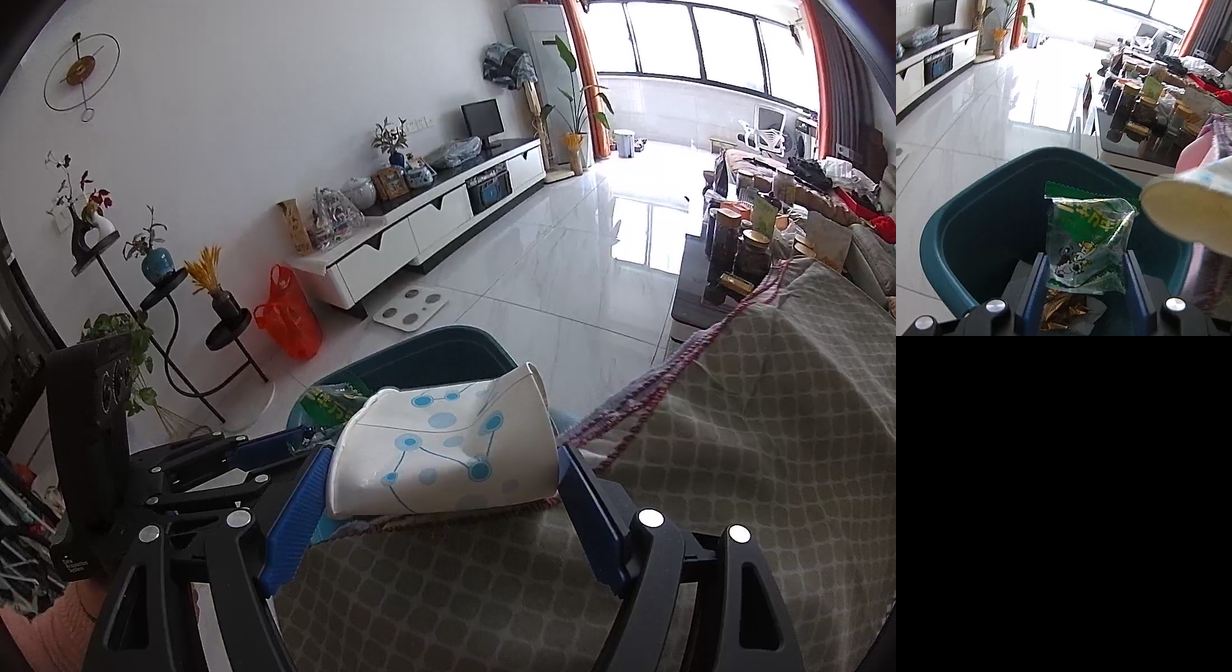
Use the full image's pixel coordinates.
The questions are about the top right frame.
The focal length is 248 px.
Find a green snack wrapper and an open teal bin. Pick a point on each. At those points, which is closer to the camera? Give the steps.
Green snack wrapper: pixel (1086, 242), depth ≈ 12.6 cm
Open teal bin: pixel (953, 210), depth ≈ 18.4 cm
Depths: 12.6 < 18.4
Closer: green snack wrapper
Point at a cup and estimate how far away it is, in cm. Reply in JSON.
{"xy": [1206, 210], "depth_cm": 10.7}
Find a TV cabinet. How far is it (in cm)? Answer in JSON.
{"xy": [898, 86], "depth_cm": 110.0}
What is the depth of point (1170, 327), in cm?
7.4
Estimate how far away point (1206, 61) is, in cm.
278.4
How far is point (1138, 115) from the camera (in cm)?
101.9
